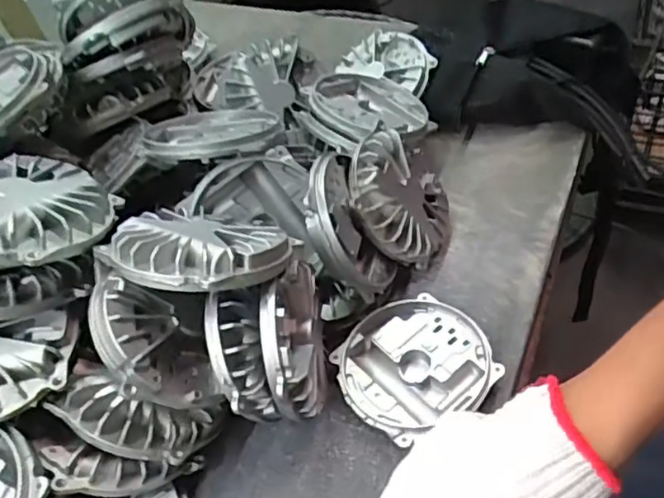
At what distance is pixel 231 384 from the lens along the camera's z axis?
38.9 cm

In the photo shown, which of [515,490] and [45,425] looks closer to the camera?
[515,490]

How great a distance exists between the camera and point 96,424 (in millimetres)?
401

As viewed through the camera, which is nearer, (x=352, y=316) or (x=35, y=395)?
(x=35, y=395)

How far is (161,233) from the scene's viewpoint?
39.8cm

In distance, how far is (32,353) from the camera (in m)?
0.40

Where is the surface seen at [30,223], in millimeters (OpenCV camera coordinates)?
(-174, -14, 392)

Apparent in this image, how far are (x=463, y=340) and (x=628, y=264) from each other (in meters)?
1.21

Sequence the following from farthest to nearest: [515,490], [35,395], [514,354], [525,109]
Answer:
1. [525,109]
2. [514,354]
3. [35,395]
4. [515,490]

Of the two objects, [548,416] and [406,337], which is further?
[406,337]

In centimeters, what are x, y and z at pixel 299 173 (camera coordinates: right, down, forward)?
(-2.4, -5.8, 49.8)

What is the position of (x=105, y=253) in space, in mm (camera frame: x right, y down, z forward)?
(-137, 3, 406)

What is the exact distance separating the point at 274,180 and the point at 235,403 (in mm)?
186

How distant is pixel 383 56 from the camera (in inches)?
27.00

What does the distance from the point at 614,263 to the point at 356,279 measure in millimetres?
1231

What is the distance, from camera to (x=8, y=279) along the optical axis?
0.41 m

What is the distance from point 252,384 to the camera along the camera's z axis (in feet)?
1.30

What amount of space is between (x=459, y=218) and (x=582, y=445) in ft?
1.03

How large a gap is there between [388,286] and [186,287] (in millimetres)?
185

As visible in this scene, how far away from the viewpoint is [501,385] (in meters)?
0.45

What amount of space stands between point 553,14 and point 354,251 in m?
0.38

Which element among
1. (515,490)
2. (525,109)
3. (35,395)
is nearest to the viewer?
(515,490)

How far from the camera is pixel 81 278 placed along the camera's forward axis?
43.3cm
